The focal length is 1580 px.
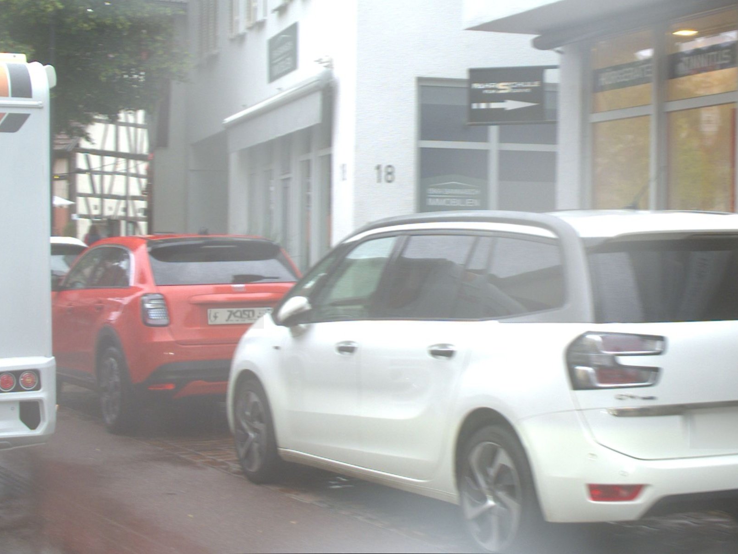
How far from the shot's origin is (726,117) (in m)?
13.5

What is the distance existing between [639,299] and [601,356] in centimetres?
29

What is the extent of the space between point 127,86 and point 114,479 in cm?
1438

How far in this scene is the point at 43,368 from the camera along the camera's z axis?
9191 millimetres

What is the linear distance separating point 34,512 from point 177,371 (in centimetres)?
287

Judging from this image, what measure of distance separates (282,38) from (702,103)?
1068cm

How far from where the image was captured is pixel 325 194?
1929 centimetres

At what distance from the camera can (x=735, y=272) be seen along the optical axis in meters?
6.89

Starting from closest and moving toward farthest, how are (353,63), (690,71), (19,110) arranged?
(19,110) → (690,71) → (353,63)

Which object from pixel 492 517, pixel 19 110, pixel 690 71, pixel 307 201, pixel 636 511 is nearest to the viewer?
pixel 636 511

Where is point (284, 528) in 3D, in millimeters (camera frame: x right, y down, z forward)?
(-445, 1319, 8344)

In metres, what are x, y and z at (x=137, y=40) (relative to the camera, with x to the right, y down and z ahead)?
(-3.36, -3.39, 22.84)

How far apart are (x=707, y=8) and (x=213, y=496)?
502 cm

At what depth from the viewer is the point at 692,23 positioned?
1221 centimetres

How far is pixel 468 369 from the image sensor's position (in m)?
7.51

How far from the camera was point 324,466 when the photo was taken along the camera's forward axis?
9.04 metres

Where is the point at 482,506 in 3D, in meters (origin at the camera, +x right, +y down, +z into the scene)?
(0.52, 1.05, 7.28)

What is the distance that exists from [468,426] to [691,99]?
5.83 meters

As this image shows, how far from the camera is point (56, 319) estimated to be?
9290 mm

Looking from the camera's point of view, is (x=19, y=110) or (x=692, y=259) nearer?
(x=692, y=259)

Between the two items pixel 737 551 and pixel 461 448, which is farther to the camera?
pixel 461 448

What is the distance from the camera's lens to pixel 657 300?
6950mm

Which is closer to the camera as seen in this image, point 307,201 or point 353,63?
point 353,63
